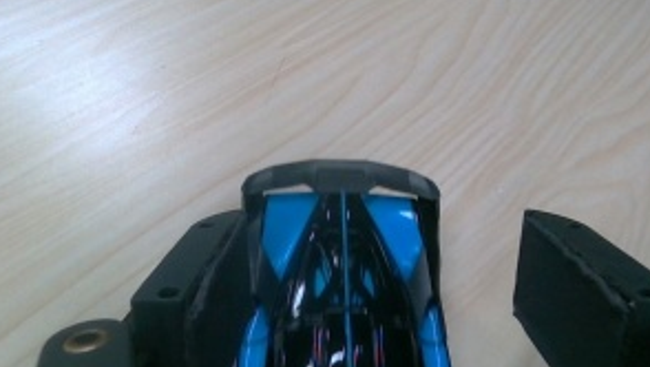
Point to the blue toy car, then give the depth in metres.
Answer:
[343, 337], 0.129 metres

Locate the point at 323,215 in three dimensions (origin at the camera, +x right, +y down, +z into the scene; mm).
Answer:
(0, 10, 153)

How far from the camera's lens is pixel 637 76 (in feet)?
0.929

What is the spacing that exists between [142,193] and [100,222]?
0.79 inches

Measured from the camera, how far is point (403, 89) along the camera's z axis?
0.845 feet

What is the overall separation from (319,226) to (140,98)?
13.5 centimetres

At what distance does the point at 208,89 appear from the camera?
24.6 cm

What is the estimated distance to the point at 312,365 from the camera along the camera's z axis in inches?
4.91

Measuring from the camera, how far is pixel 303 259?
0.142 m

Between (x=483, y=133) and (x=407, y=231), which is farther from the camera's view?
(x=483, y=133)

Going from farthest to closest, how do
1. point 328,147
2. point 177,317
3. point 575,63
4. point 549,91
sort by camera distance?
point 575,63, point 549,91, point 328,147, point 177,317

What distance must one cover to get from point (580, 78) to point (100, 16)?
0.913 feet

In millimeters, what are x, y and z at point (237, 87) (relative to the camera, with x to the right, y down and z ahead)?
(-44, -49, 248)

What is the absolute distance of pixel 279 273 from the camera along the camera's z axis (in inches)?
5.47

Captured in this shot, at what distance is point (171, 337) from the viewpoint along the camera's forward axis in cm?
6.5

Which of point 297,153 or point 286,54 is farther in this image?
point 286,54

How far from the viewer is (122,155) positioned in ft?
0.695

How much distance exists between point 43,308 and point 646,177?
26.4 centimetres
